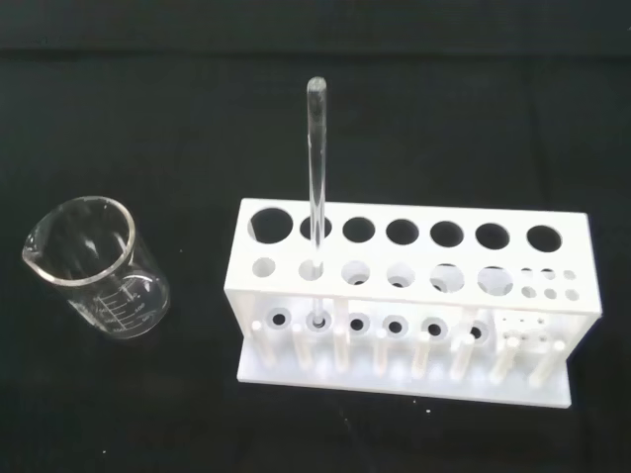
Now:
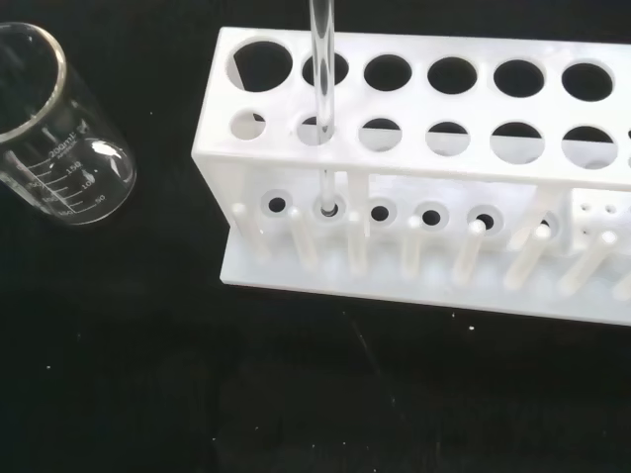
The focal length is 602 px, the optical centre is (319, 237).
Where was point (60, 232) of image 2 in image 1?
[111, 344]
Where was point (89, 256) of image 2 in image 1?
[134, 363]
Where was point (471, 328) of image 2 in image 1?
[428, 411]
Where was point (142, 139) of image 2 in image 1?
[174, 270]
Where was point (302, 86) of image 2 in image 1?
[300, 239]
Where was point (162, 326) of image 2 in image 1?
[193, 417]
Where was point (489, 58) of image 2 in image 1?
[426, 220]
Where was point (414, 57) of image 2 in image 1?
[377, 219]
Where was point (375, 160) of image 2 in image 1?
[352, 292]
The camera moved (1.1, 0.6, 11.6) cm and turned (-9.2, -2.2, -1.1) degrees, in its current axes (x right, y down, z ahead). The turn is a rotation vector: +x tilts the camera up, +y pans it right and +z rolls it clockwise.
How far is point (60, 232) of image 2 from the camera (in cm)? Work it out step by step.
Same point in image 1: (111, 344)
Lens distortion: small
With the camera's turn undone = (111, 344) rotated by (9.2, 2.2, 1.1) degrees = (138, 242)
Disparity in x = 138 - 60 = 78 px
Pixels from centre = 138 - 319 = -181 px
Depth = (focal length × move right - pixels from centre × move ahead) / disparity = (602 × 1.1 - (-181) × 11.6) / 78 = (662.2 - (-2099.6)) / 78 = 2761.8 / 78 = 35.4 cm
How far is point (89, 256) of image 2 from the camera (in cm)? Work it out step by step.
Same point in image 1: (134, 363)
Lens distortion: small
With the camera's turn undone = (134, 363) rotated by (9.2, 2.2, 1.1) degrees = (161, 261)
Disparity in x = 161 - 89 = 72 px
Pixels from centre = 161 - 319 = -158 px
Depth = (focal length × move right - pixels from centre × move ahead) / disparity = (602 × 1.1 - (-158) × 11.6) / 72 = (662.2 - (-1832.8)) / 72 = 2495 / 72 = 34.7 cm
